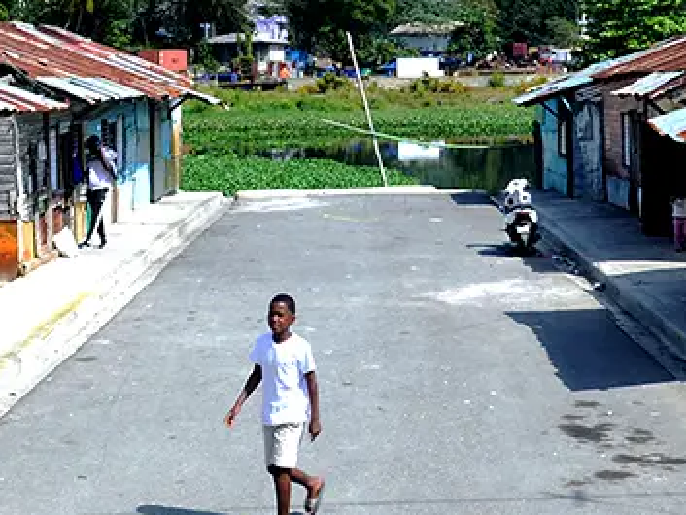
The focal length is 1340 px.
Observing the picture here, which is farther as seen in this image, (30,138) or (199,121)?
(199,121)

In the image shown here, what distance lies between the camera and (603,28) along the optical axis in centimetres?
4853

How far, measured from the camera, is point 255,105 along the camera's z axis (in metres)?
71.2

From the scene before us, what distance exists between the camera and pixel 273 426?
7808 millimetres

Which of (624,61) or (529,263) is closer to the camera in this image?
(529,263)

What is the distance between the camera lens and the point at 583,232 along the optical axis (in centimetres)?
2383

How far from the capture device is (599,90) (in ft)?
91.9

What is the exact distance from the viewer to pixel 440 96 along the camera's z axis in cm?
7603

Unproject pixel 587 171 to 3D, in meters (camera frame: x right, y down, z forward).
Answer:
(5.66, -1.98, 30.69)

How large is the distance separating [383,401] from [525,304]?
587cm

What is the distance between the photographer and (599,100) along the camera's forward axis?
94.8ft

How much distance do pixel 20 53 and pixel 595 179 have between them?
14.1 meters

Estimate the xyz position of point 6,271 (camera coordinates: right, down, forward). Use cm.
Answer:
(-460, 17, 1868)

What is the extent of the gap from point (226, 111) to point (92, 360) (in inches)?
2232

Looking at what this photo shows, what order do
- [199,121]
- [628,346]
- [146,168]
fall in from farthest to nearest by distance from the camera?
[199,121], [146,168], [628,346]

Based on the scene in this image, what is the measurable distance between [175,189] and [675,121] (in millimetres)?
22369

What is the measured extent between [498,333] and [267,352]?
288 inches

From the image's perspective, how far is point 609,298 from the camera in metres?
17.5

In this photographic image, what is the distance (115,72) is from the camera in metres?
26.2

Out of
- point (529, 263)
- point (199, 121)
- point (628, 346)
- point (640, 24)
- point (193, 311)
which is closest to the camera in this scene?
point (628, 346)

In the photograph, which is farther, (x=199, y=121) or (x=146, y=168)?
(x=199, y=121)

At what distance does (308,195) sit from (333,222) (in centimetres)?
684

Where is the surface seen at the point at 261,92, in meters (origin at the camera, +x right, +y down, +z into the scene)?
(-4.69, -9.55, 77.23)
